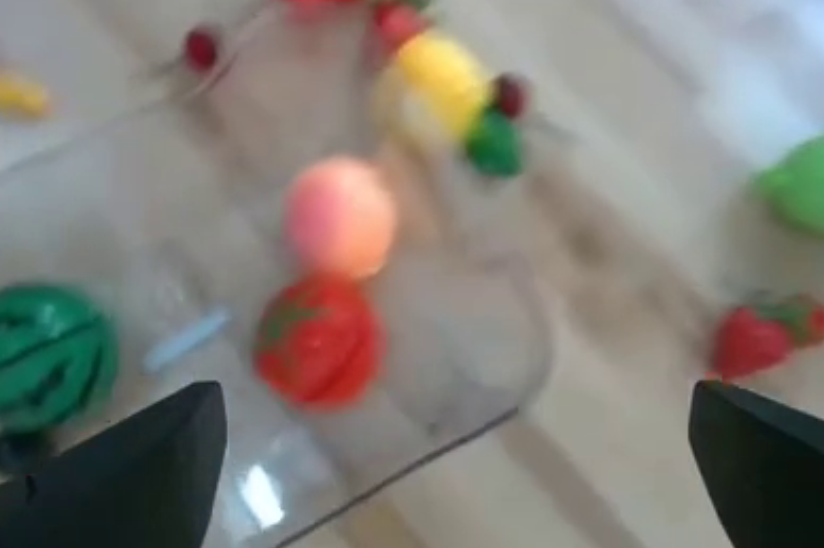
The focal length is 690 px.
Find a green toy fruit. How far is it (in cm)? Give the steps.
Position in the image: (37, 345)
Edges: (4, 290), (69, 419)
Apparent size = sqrt((69 - 4)**2 + (419 - 290)**2) = 144 px
Real size ~ 5.7 cm
Distance = focal length * real size / apparent size = 690 * 5.7 / 144 = 27.3 cm
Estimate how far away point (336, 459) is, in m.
0.312
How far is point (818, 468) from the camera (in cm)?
8.0
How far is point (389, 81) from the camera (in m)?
0.333
